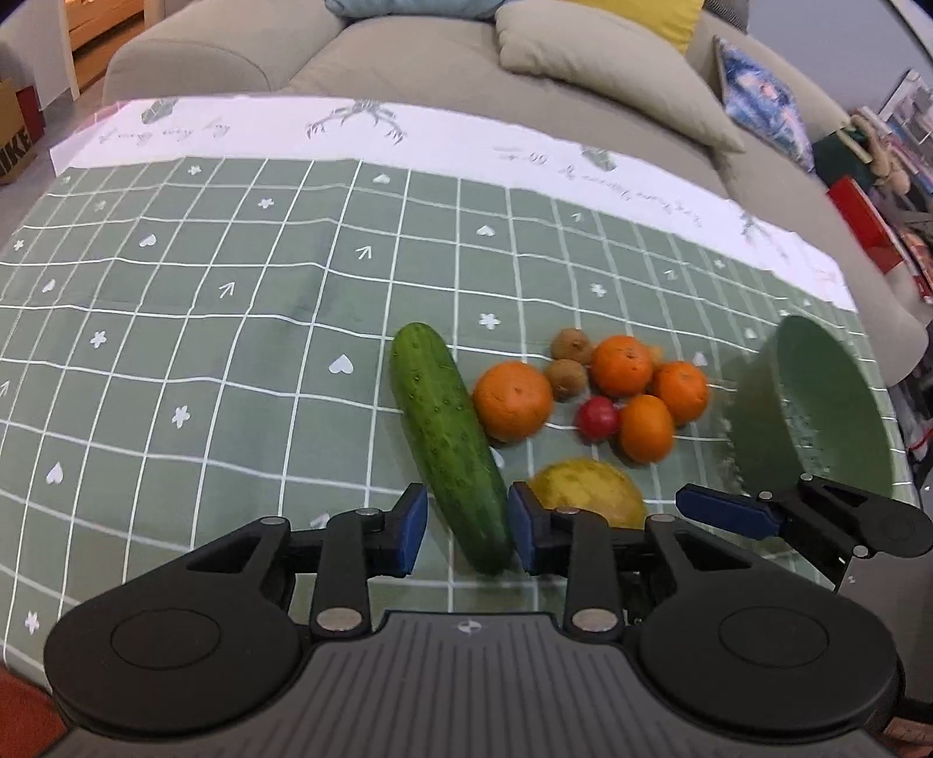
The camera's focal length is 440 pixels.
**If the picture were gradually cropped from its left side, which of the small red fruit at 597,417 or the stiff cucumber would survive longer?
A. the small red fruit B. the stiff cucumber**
A. the small red fruit

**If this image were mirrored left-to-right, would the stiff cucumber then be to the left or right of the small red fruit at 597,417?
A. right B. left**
A. right

